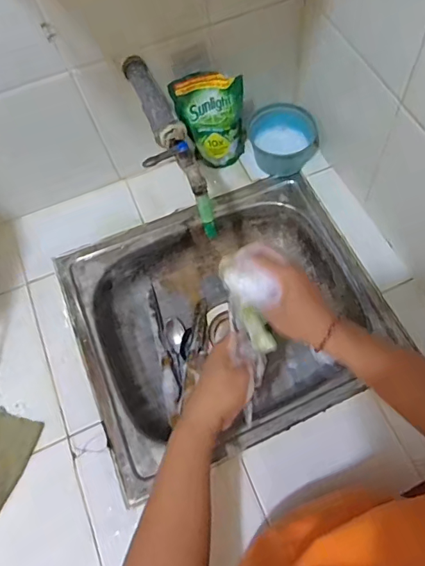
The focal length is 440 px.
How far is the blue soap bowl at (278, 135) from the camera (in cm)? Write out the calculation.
Edges: (282, 102), (282, 177)
Real size ≈ 13.0 cm
Size in pixels = 177 − 102 = 75 px
Distance = focal length × real size ÷ size in pixels = 440 × 13.0 ÷ 75 = 76.3 cm
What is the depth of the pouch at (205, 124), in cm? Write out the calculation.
Edges: (211, 71), (211, 167)
Real size ≈ 15.2 cm
Size in pixels = 167 − 71 = 96 px
Distance = focal length × real size ÷ size in pixels = 440 × 15.2 ÷ 96 = 69.7 cm
